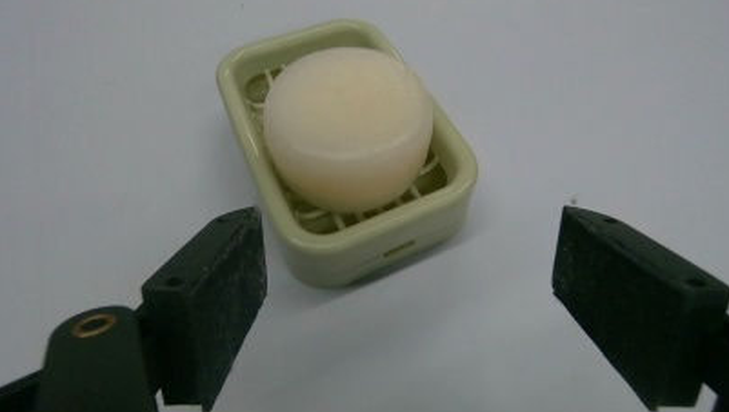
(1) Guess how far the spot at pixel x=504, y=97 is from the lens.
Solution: 220 mm
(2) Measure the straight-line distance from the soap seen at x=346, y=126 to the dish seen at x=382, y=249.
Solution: 49 mm
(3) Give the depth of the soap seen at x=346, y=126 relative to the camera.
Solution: 143 mm
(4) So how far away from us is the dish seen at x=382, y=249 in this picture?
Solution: 153 mm
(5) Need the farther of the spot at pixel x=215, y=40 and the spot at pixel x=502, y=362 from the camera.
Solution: the spot at pixel x=215, y=40
